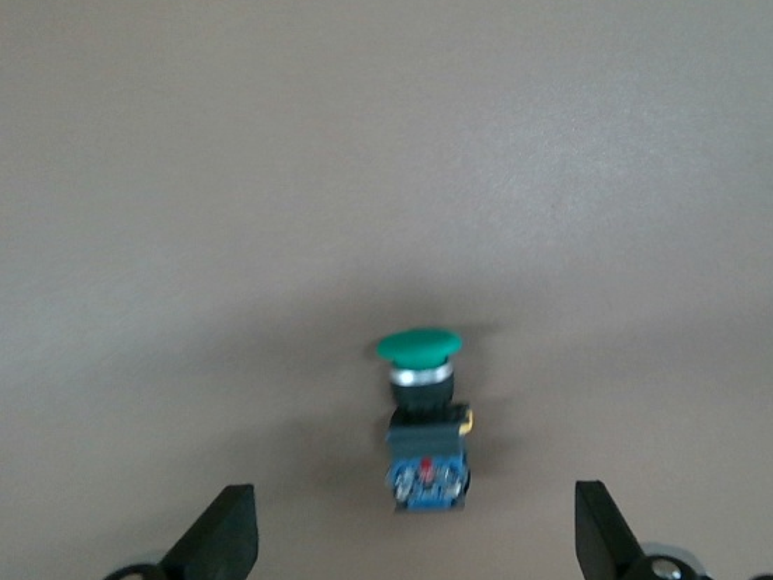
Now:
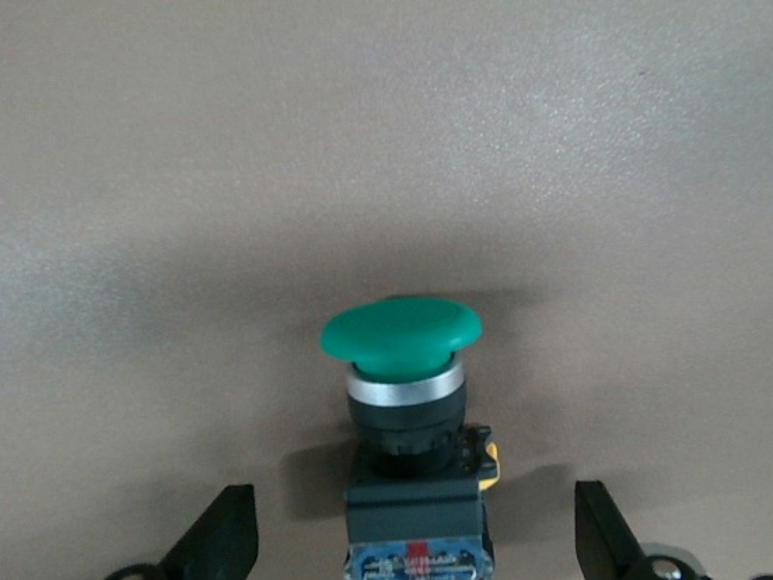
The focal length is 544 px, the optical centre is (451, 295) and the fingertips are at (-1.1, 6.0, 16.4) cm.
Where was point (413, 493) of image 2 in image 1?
[424, 431]
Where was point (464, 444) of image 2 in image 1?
[453, 410]
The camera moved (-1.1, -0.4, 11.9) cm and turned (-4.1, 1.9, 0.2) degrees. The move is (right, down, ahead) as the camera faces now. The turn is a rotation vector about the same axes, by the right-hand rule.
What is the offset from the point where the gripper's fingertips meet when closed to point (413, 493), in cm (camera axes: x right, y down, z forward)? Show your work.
In image 1: (424, 431)
Lens distortion: small
Corrected for the turn = (424, 431) rotated by (4.1, -1.9, -0.2) degrees = (407, 391)
Disparity in y = 391 - 493 = -102 px
Pixels from centre = 391 - 295 = 96 px
Depth = (focal length × move down - pixels from centre × move ahead) / disparity = (544 × (-0.4) - 96 × 11.9) / (-102) = (-217.6 - 1142.4) / (-102) = -1360 / (-102) = 13.3 cm
Right of the camera = (x - centre x) × depth / focal length = (413 - 451) × 13.3 / 544 = -0.9 cm
Down from the camera = (y - centre y) × depth / focal length = (493 - 295) × 13.3 / 544 = 4.8 cm
From the fingertips = (right, down, depth) - fingertips = (-0.9, 4.8, 13.3) - (-1.1, 6.0, 16.4) = (0.2, -1.2, -3.1) cm
Between the fingers? maybe
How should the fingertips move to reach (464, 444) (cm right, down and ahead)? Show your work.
In image 1: (453, 410)
Lens distortion: small
Corrected for the turn = (453, 410) rotated by (4.1, -1.9, -0.2) degrees = (435, 370)
Disparity in y = 370 - 444 = -74 px
Pixels from centre = 370 - 295 = 75 px
Depth = (focal length × move down - pixels from centre × move ahead) / disparity = (544 × (-0.4) - 75 × 11.9) / (-74) = (-217.6 - 892.5) / (-74) = -1110.1 / (-74) = 15.0 cm
Right of the camera = (x - centre x) × depth / focal length = (464 - 451) × 15.0 / 544 = 0.4 cm
Down from the camera = (y - centre y) × depth / focal length = (444 - 295) × 15.0 / 544 = 4.1 cm
From the fingertips = (right, down, depth) - fingertips = (0.4, 4.1, 15.0) - (-1.1, 6.0, 16.4) = (1.5, -1.9, -1.4) cm
Between the fingers? no
